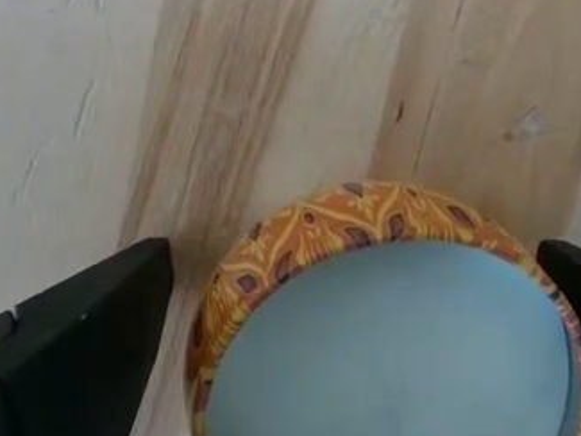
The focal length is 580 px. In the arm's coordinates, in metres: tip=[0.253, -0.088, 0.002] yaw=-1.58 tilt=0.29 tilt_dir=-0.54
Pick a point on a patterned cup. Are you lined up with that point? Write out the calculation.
Patterned cup: at (390, 365)
Spot straight below the gripper: (355, 263)
Offset right in the picture ≈ 0.002 m
Offset up in the picture ≈ -0.013 m
Picture right, in the arm's axes = (cos(yaw), sin(yaw)) = (cos(-1.58), sin(-1.58)) = (-0.009, -1.000)
Picture up, in the arm's axes = (-sin(yaw), cos(yaw)) = (1.000, -0.009)
Move = offset right × picture right + offset up × picture up = 0.002 × (-0.009, -1.000) + (-0.013) × (1.000, -0.009) = (-0.013, -0.002) m
New position = tip + move = (0.253, -0.088) + (-0.013, -0.002) = (0.240, -0.090) m
Length of the move = √((-0.013)² + (-0.002)²) = 0.013 m
Lined up (within 0.02 m)? 0.013 < 0.02, so yes
